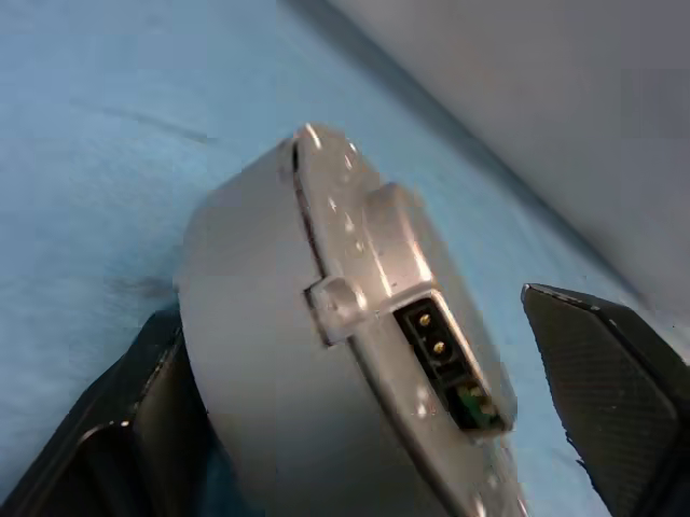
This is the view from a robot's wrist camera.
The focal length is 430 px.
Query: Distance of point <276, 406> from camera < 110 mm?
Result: yep
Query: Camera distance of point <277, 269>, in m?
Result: I'd estimate 0.066 m.
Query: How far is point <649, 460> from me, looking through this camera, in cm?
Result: Close to 6.2 cm.
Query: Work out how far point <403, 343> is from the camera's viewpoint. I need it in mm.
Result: Looks like 71 mm.
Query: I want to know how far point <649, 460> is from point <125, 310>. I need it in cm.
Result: They're about 10.4 cm apart.
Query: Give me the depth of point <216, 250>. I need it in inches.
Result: Looks like 2.9 in.
